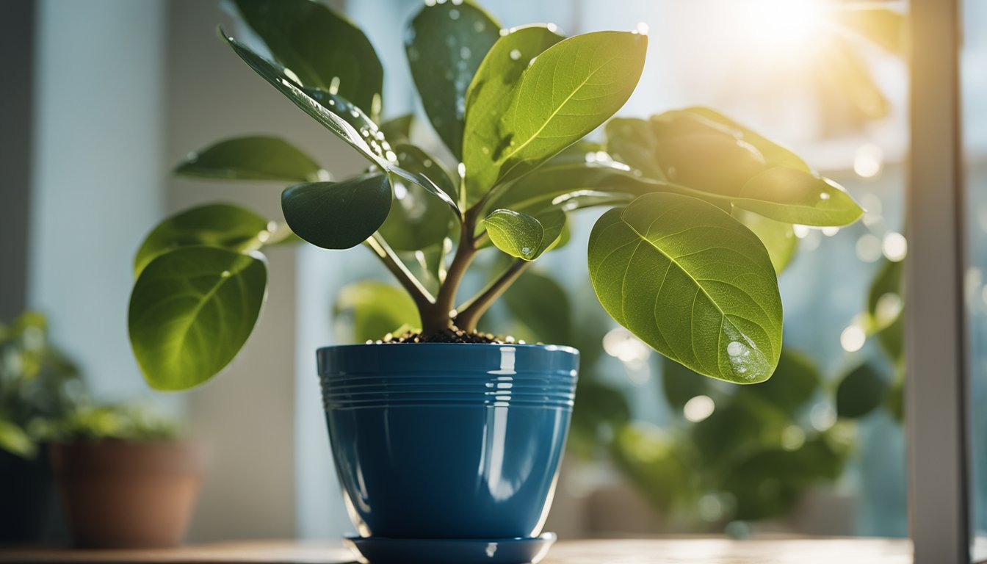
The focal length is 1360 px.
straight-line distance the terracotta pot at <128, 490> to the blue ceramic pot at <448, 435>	52.4 centimeters
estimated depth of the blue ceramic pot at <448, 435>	72.5 centimeters
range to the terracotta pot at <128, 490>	115.4 centimeters
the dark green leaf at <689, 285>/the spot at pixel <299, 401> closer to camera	the dark green leaf at <689, 285>
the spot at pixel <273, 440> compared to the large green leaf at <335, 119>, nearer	the large green leaf at <335, 119>
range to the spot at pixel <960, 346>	74.3 centimeters
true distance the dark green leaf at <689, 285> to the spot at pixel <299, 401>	81.3 centimeters
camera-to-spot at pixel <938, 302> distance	74.6 centimeters
